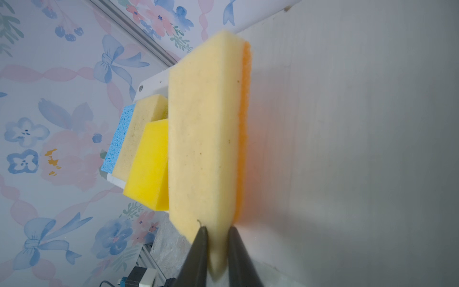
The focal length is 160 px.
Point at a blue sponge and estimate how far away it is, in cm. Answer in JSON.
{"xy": [122, 126], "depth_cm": 29.3}
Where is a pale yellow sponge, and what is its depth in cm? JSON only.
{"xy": [150, 110], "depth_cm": 22.1}
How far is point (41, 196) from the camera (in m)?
0.46
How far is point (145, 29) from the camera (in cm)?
55.1
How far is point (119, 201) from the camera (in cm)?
61.4
